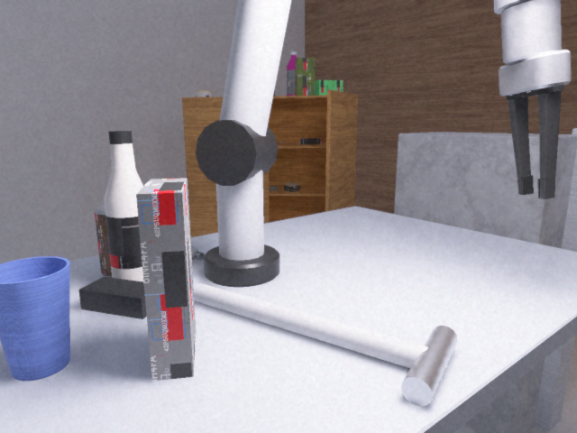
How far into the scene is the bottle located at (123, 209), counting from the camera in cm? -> 55.9 centimeters
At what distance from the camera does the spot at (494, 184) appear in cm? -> 128.6 centimeters
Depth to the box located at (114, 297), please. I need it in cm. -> 52.1 centimeters
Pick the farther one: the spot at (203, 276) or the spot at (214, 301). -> The spot at (203, 276)
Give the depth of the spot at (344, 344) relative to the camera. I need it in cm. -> 44.4 centimeters
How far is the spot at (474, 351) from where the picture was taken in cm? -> 45.2 centimeters
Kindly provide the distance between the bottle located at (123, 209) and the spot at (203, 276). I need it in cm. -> 17.1 centimeters
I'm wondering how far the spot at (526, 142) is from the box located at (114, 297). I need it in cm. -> 56.4 centimeters
